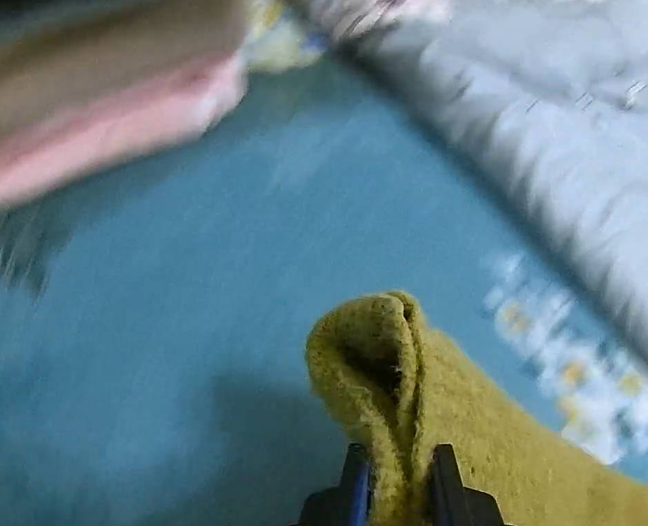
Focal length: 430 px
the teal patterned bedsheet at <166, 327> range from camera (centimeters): 22.8
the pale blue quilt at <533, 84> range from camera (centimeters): 45.1
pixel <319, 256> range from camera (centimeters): 28.7
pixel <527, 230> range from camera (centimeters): 38.1
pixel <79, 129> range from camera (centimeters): 22.5
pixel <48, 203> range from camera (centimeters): 24.9
